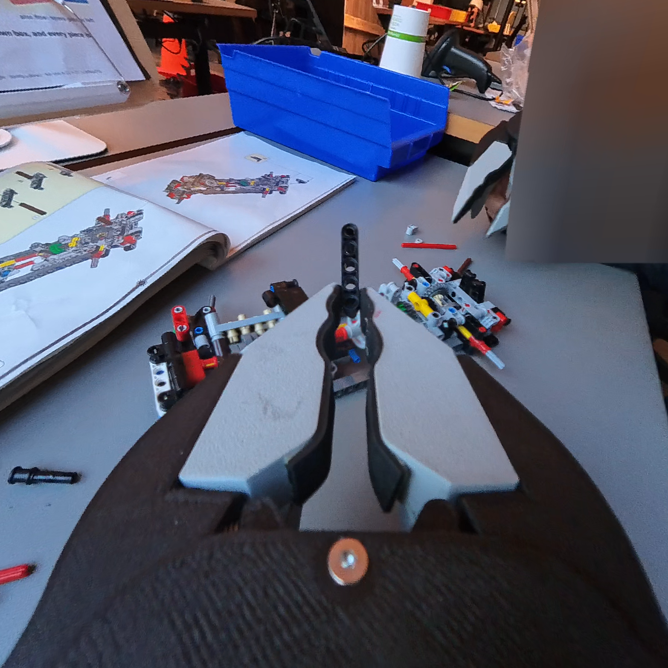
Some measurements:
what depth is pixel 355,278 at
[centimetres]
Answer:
14.1 centimetres.
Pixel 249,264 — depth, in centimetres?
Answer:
30.1 centimetres.
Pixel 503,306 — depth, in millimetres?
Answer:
306 millimetres.
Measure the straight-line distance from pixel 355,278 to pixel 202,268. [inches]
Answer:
7.5 inches.
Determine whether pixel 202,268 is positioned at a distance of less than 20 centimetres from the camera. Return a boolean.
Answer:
False
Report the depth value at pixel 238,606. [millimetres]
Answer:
48 millimetres.
